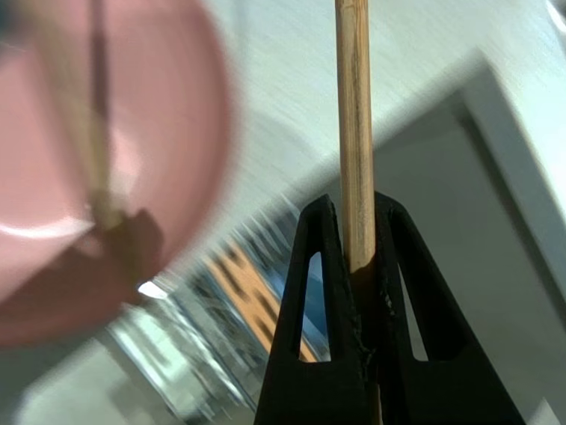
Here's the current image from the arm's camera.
Where along the depth axis is the spot at x=150, y=281, counting from the camera?
Options: 9.5 in | 5.0 in

9.5 in

For the spot at x=10, y=304 and the spot at x=325, y=66, whose distance to the camera is larger?
Options: the spot at x=10, y=304 | the spot at x=325, y=66

the spot at x=325, y=66

Estimate the camera's range to the spot at x=321, y=156.
Options: 6.0 in | 45.7 in | 11.8 in | 23.2 in

11.8 in

What's the spatial distance between the spot at x=325, y=66 and the spot at x=10, y=304?
Options: 8.6 in | 13.5 in

8.6 in

